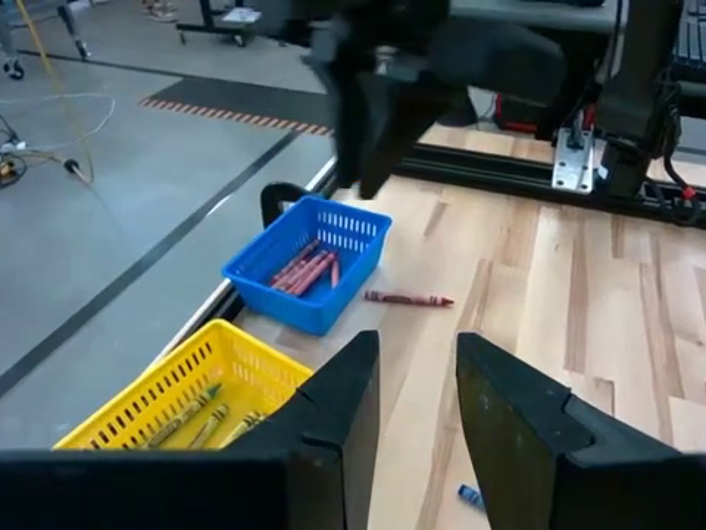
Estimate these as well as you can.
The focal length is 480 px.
To center the yellow bin at (222, 358) on the gripper's axis, what sideways and vertical motion is required?
Answer: Depth aside, aligning with the yellow bin at (222, 358) needs a move of 5.7 inches left and 6.2 inches down.
How far up or down in the gripper frame must the TCP shift to be aligned with the blue crayon at (465, 495)?
Answer: In the gripper's frame, the blue crayon at (465, 495) sits relative to its pointing line, up or down, at 8.4 inches down.
What's the forward offset of the yellow bin at (222, 358) from the fingertips along the tool axis?
Answer: Looking down the gripper's axis, the fingertips are behind the yellow bin at (222, 358) by 10.4 inches.
Does the blue bin at (350, 228) lie left or right of the jaws?
Answer: Relative to the end effector, the blue bin at (350, 228) falls on the left.
